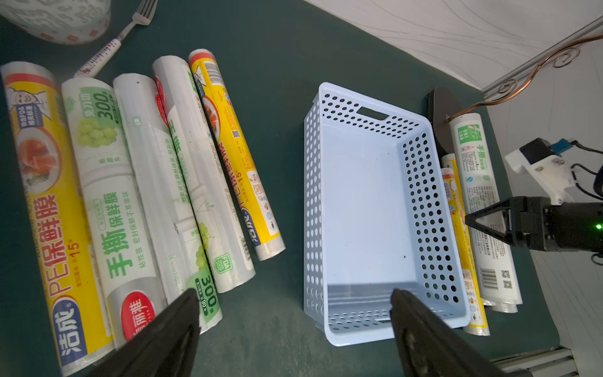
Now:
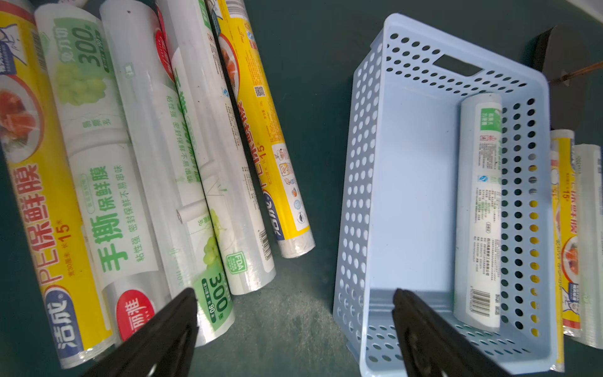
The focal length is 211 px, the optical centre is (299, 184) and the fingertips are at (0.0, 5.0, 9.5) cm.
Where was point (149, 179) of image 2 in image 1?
[150, 202]
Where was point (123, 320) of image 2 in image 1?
[127, 320]
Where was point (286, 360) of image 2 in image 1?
[268, 358]
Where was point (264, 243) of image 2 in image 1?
[245, 247]
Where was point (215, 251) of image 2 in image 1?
[204, 257]
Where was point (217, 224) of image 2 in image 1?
[206, 234]
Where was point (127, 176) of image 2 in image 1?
[132, 200]
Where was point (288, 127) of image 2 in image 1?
[258, 159]
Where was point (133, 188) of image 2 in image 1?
[136, 209]
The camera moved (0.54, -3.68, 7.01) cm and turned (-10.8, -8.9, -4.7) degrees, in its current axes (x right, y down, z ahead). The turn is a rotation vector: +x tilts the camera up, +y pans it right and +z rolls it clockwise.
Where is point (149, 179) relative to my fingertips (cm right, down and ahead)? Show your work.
Match in image 1: (150, 202)
Lens distortion: small
Without the rotation = (150, 202) rotated by (10.8, 8.9, 4.7) degrees = (195, 152)
Parallax in x = 195 - 149 = 46 px
Pixels from centre = 195 - 299 = -104 px
Depth = (focal length * move right - pixels from centre * move ahead) / parallax = (211 * 0.54 - (-104) * 7.01) / 46 = (113.94 - (-729.04)) / 46 = 842.98 / 46 = 18.3 cm
Right of the camera = (x - centre x) * depth / focal length = (149 - 299) * 18.3 / 211 = -13.0 cm
Down from the camera = (y - centre y) * depth / focal length = (179 - 184) * 18.3 / 211 = -0.4 cm
From the fingertips = (right, down, depth) - fingertips = (-13.0, -0.4, 18.3) - (0.0, 5.0, 9.5) = (-13.0, -5.4, 8.8) cm
Between the fingers? no
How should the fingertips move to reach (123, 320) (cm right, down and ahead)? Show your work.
Match in image 1: (127, 320)
Lens distortion: small
Without the rotation = (127, 320) rotated by (10.8, 8.9, 4.7) degrees = (180, 249)
Parallax in y = 249 - 320 = -71 px
Pixels from centre = 249 - 184 = 65 px
Depth = (focal length * move down - pixels from centre * move ahead) / parallax = (211 * (-3.68) - 65 * 7.01) / (-71) = (-776.48 - 455.65) / (-71) = -1232.13 / (-71) = 17.4 cm
Right of the camera: about -14.5 cm
Down from the camera: about 10.6 cm
From the fingertips = (right, down, depth) - fingertips = (-14.5, 10.6, 17.4) - (0.0, 5.0, 9.5) = (-14.5, 5.6, 7.9) cm
Between the fingers? no
